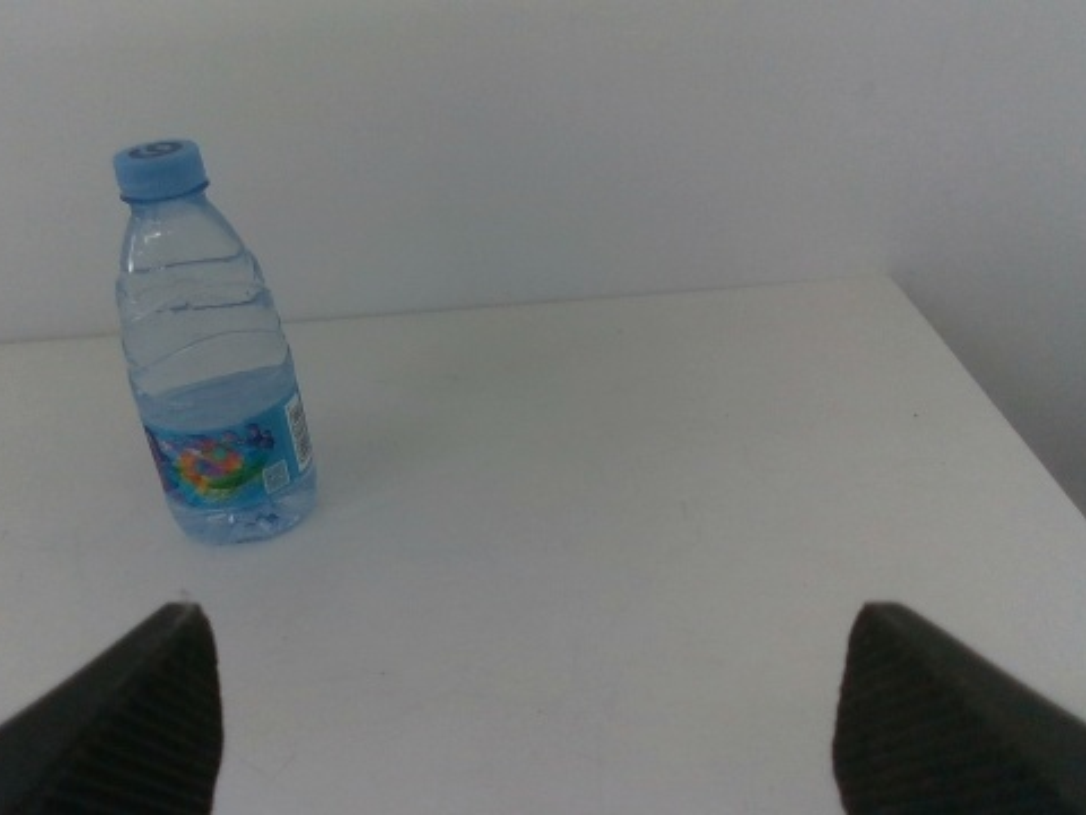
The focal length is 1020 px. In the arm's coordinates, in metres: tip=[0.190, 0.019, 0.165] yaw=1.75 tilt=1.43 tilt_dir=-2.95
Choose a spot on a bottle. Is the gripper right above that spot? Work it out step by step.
Bottle: pixel (207, 349)
Where the gripper would land: below the picture
Error right in the picture ≈ -0.120 m
Error up in the picture ≈ 0.281 m
Picture right, in the arm's axes = (cos(yaw), sin(yaw)) = (cos(1.75), sin(1.75)) = (-0.178, 0.984)
Picture up, in the arm's axes = (-sin(yaw), cos(yaw)) = (-0.984, -0.178)
Move = error right × picture right + error up × picture up = -0.120 × (-0.178, 0.984) + 0.281 × (-0.984, -0.178) = (-0.255, -0.168) m
New position = tip + move = (0.190, 0.019) + (-0.255, -0.168) = (-0.065, -0.149) m
Length of the move = √((-0.255)² + (-0.168)²) = 0.305 m
Lined up (within 0.02 m)? 0.305 ≥ 0.02, so no
